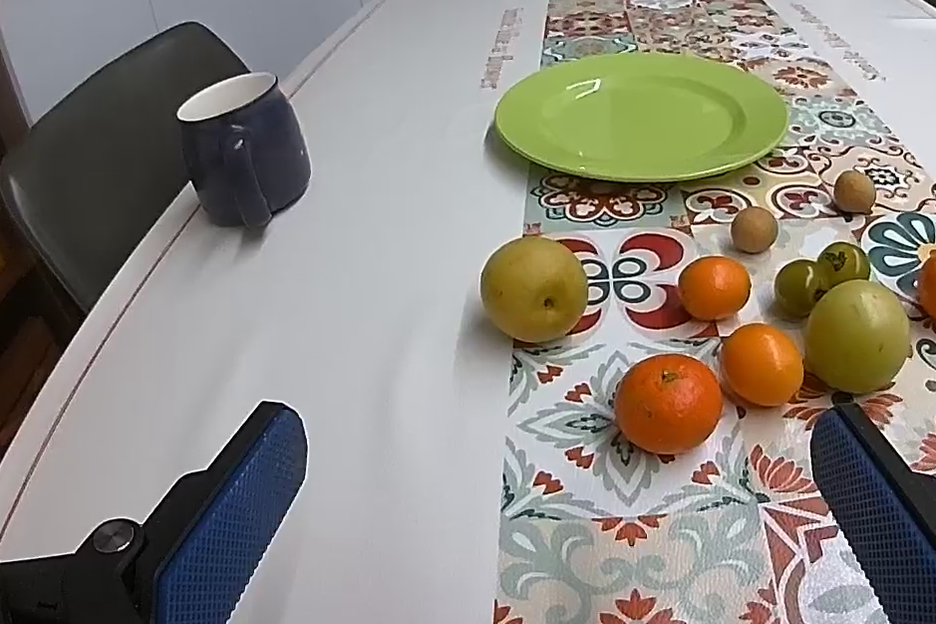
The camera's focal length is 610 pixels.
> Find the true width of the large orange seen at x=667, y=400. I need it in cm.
4.2
